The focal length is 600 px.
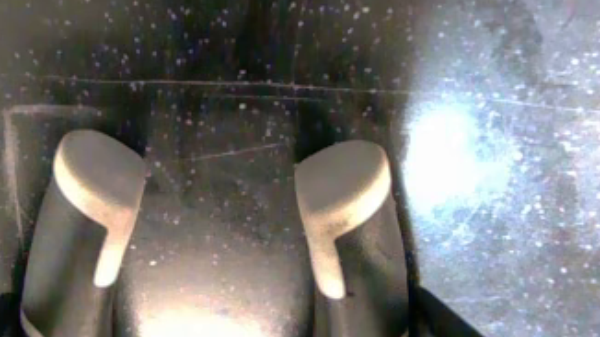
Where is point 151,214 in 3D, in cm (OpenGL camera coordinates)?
(-2.3, -0.7, -9.0)

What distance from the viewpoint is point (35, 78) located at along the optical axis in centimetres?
7.8

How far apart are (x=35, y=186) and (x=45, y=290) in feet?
0.059

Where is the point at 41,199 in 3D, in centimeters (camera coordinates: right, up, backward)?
(-3.9, -0.5, -8.6)

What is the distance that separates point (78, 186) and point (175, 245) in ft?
0.086

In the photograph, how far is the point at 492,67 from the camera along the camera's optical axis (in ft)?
0.290

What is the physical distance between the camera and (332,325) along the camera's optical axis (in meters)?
0.086

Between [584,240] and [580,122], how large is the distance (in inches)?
0.81

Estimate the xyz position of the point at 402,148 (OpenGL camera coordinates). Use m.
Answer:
(0.015, 0.003, -0.092)

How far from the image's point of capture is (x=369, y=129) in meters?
0.090

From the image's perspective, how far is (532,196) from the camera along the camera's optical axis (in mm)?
99

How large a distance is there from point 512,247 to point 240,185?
0.147 ft

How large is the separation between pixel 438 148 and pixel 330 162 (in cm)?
1.8

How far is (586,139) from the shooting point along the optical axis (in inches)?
3.77

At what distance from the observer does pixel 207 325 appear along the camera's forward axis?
100mm

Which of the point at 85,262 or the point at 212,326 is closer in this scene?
the point at 85,262

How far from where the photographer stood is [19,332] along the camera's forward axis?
0.263ft

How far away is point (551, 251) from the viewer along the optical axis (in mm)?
104

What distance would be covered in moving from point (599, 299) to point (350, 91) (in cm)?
5.7

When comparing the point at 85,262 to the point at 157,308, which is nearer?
the point at 85,262
